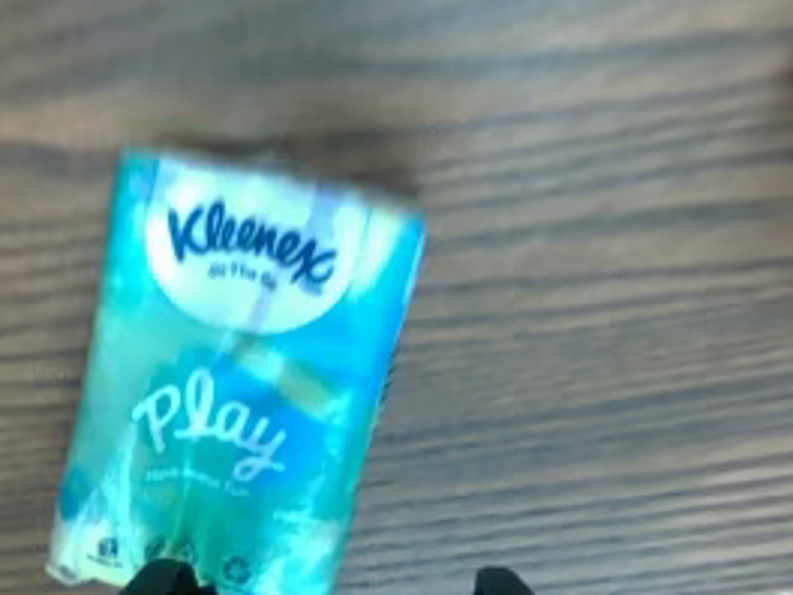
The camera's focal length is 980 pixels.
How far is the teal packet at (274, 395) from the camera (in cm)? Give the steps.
True span ~ 4.8 cm
Endpoints: (91, 361), (377, 415)
Span in pixels = sqrt((377 - 91)**2 + (415 - 361)**2) = 291 px
Distance from the camera = focal length * true span / span in pixels = 980 * 4.8 / 291 = 16.2 cm
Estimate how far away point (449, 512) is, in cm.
18.9
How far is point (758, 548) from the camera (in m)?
0.188
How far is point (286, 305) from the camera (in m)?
0.158
